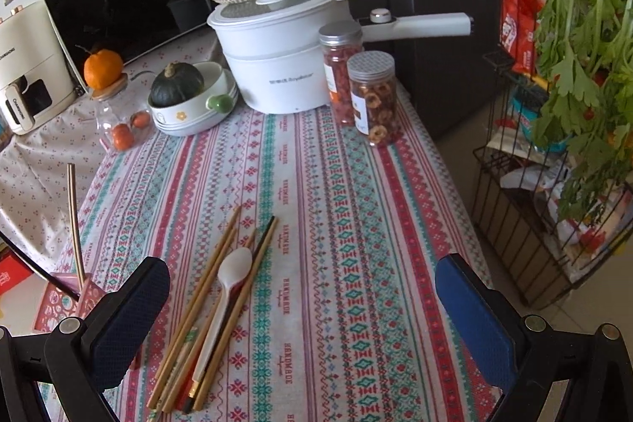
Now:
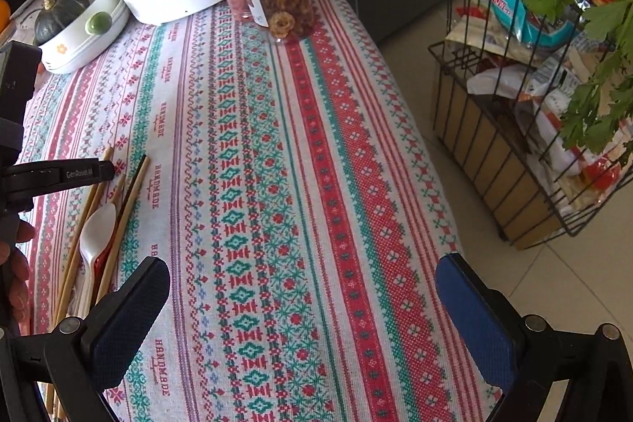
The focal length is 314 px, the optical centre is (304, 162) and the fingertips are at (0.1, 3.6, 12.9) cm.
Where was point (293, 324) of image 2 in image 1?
[390, 327]
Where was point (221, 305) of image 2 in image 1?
[341, 318]
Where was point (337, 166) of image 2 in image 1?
[419, 233]
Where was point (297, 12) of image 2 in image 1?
[389, 126]
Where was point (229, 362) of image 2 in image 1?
[344, 355]
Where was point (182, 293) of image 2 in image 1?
[310, 311]
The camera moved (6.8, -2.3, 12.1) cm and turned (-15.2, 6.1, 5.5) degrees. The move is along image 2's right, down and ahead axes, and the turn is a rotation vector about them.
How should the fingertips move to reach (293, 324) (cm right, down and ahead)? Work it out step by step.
Match in image 1: (390, 327)
Lens distortion: too large to triangulate
Estimated depth ≈ 16.7 cm
Right of the camera ≈ -0.7 cm
Down from the camera ≈ 9.5 cm
From the fingertips = (right, down, depth) - fingertips = (-0.7, 9.5, 16.7) - (0.1, 3.6, 12.9) = (-0.8, 5.9, 3.8) cm
Between the fingers? no
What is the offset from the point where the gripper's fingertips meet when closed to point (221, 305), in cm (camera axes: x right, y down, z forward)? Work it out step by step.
Match in image 1: (341, 318)
Lens distortion: too large to triangulate
Estimated depth ≈ 18.1 cm
Right of the camera ≈ -5.3 cm
Down from the camera ≈ 9.2 cm
From the fingertips = (right, down, depth) - fingertips = (-5.3, 9.2, 18.1) - (0.1, 3.6, 12.9) = (-5.4, 5.6, 5.2) cm
Between the fingers? no
